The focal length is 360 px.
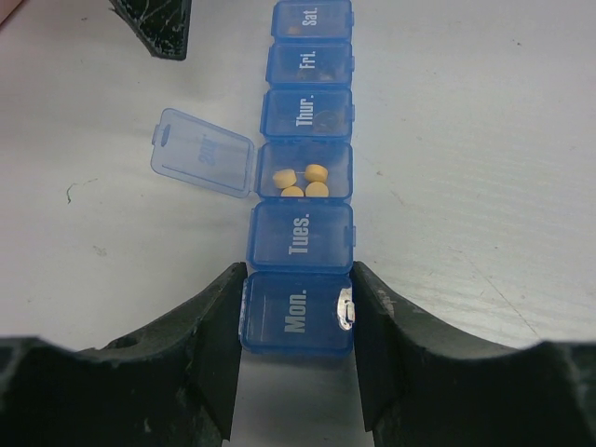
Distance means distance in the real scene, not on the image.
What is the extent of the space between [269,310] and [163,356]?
0.209 ft

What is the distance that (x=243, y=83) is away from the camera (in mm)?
192

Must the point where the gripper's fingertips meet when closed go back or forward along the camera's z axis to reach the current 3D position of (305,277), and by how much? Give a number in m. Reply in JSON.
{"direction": "back", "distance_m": 0.022}

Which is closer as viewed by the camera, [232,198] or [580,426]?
[580,426]

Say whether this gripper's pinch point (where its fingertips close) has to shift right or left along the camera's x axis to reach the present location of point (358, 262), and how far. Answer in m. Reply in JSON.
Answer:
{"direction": "right", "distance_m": 0.024}

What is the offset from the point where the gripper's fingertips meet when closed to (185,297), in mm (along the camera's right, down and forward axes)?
(-47, 12, 2)

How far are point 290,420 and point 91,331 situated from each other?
8.9 cm

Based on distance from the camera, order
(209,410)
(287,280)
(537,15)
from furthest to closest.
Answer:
(537,15)
(287,280)
(209,410)

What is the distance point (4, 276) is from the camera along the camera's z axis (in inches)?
6.38

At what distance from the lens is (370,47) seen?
7.62 inches

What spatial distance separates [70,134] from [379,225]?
167mm

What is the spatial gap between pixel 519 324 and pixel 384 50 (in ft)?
0.480

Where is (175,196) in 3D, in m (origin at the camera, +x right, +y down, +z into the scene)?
(-0.060, -0.013, 0.170)

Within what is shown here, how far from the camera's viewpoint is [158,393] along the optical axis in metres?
0.058

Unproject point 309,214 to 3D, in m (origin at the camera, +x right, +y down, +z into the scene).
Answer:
(0.002, -0.003, 0.135)

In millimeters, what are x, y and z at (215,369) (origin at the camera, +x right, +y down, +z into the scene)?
(-23, 37, 93)

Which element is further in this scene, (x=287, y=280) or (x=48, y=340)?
(x=48, y=340)

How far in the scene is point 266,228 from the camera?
13.5 cm

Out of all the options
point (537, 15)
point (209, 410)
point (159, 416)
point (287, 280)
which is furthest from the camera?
point (537, 15)

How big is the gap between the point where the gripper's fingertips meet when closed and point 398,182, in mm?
60

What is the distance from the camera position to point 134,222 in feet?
0.546

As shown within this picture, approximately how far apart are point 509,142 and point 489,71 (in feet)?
0.139

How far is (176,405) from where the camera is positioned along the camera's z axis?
66 mm

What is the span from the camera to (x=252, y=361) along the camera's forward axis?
139mm

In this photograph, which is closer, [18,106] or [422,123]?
[422,123]

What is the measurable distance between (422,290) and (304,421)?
0.066 m

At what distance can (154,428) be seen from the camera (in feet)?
0.202
